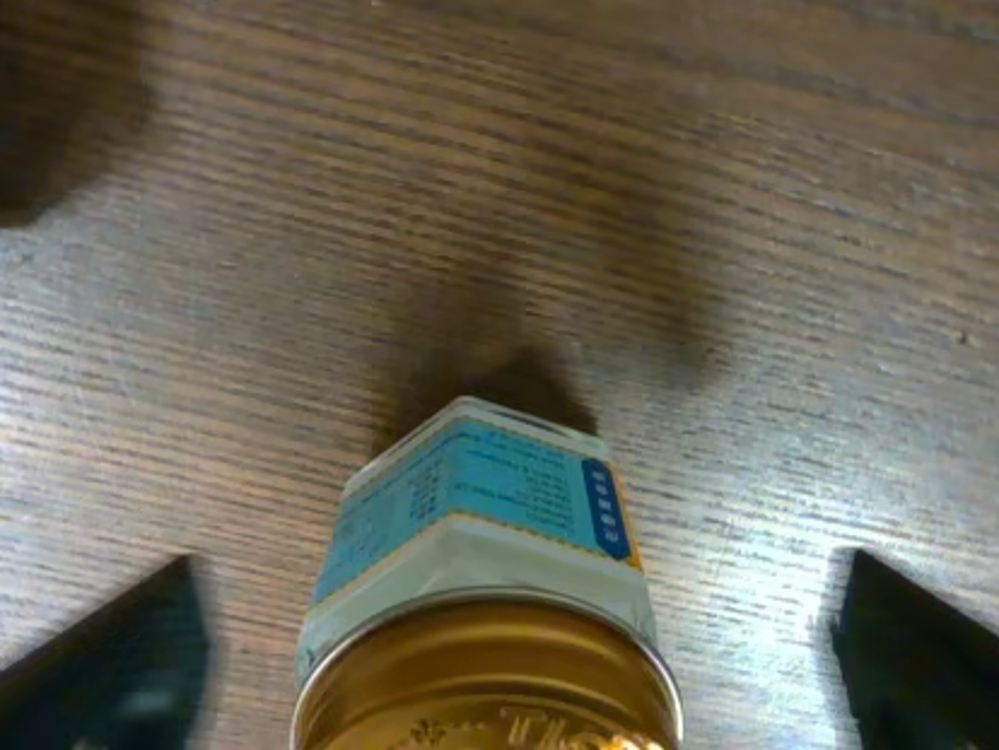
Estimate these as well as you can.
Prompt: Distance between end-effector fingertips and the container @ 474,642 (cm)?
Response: 2.6 cm.

